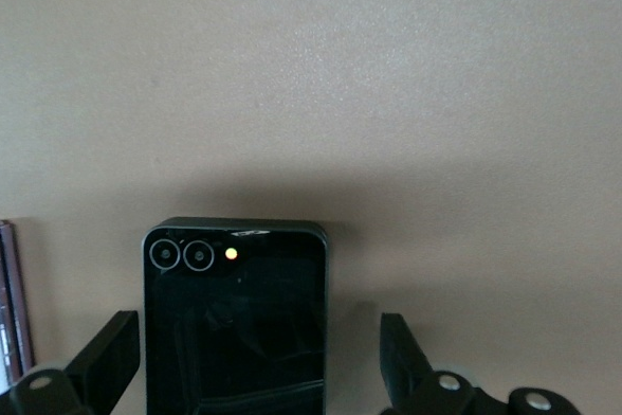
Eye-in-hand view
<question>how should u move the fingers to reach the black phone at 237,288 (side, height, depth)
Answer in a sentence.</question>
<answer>The arm brings its fingertips to the black phone at 237,288 by translating the gripper 0.008 meters left, 0.017 meters up and 0.008 meters back.</answer>
